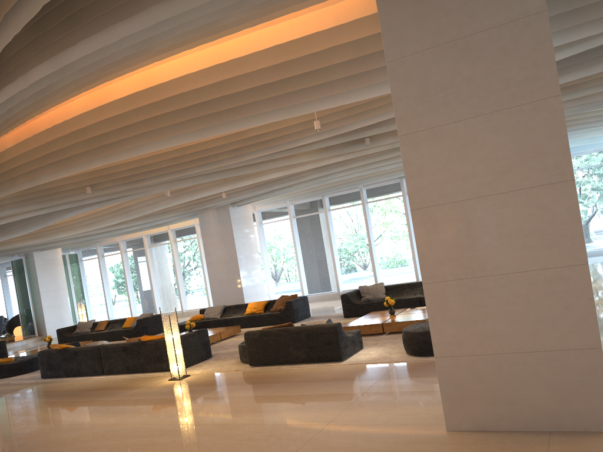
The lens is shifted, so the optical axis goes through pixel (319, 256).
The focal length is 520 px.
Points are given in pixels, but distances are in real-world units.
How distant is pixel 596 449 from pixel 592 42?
4776mm

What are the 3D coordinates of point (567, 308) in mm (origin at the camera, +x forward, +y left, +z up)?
(3896, -1853, -392)

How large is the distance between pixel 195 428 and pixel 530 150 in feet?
14.1

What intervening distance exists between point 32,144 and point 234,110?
10.3 feet

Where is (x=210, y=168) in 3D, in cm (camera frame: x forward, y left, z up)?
(964, 201, 162)

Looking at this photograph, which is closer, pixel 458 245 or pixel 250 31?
pixel 458 245

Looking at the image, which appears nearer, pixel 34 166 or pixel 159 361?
pixel 34 166

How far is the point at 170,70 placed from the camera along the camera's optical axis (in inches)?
239

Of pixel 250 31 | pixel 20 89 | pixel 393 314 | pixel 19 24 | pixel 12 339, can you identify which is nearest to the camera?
pixel 19 24

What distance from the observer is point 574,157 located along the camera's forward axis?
17.8m

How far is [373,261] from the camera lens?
16940mm

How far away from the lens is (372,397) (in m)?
5.68

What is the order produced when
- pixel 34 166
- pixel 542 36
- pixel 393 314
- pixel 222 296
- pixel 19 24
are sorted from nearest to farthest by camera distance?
pixel 19 24 < pixel 542 36 < pixel 34 166 < pixel 393 314 < pixel 222 296

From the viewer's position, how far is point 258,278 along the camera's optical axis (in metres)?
17.2

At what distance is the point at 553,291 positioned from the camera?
3.93 meters

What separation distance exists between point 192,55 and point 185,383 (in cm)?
477

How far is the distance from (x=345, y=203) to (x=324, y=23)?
12104 millimetres

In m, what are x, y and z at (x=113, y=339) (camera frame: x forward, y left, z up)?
(15.72, 6.21, -2.52)

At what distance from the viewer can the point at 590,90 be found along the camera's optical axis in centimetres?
854

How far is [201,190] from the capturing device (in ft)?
42.4

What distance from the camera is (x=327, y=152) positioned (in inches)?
402

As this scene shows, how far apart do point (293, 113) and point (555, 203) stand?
4056mm
